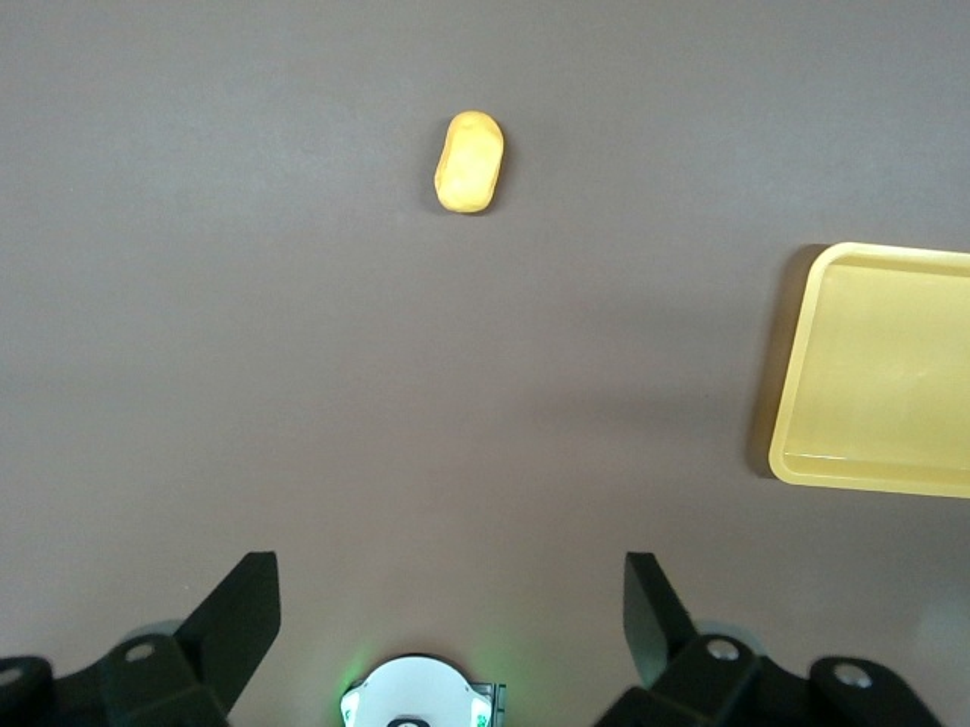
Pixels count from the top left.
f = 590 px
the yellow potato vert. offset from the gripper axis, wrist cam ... 20.7 centimetres up
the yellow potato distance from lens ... 53.7 centimetres
